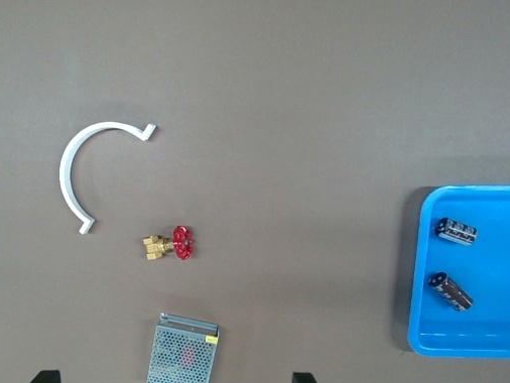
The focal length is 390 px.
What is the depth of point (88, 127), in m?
0.58
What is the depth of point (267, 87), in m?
0.57
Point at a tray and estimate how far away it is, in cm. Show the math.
Position in the image: (491, 337)
Endpoints: (463, 185), (463, 357)
Size in the image = 357 − 185 = 172 px
Actual size ≈ 26.6 cm
Distance from the camera = focal length × actual size / size in the image = 390 × 26.6 / 172 = 60.3 cm
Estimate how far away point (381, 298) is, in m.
0.62
